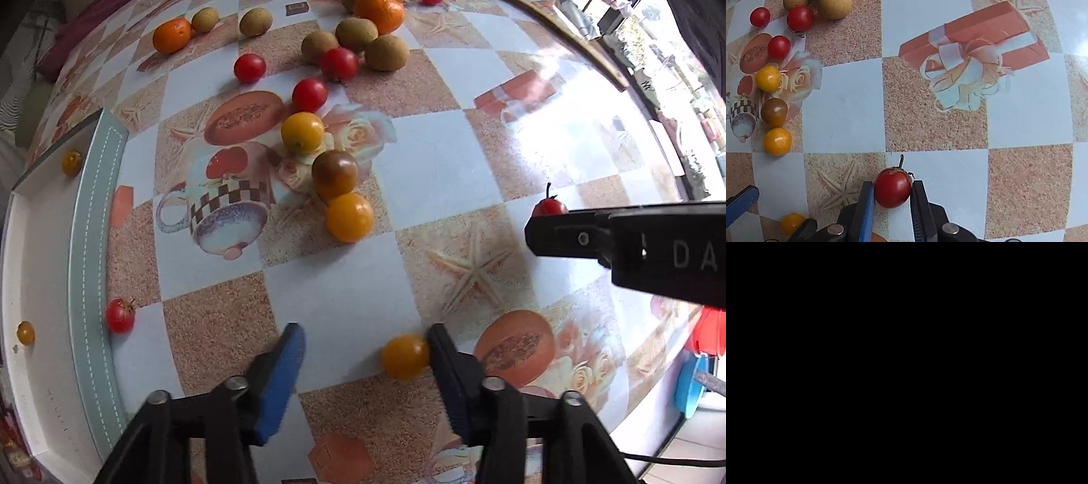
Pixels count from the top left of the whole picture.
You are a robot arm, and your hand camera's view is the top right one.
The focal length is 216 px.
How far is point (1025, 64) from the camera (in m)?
0.117
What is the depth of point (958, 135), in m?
0.129
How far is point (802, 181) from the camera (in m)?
0.156
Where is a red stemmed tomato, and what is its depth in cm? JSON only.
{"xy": [892, 187], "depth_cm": 11.1}
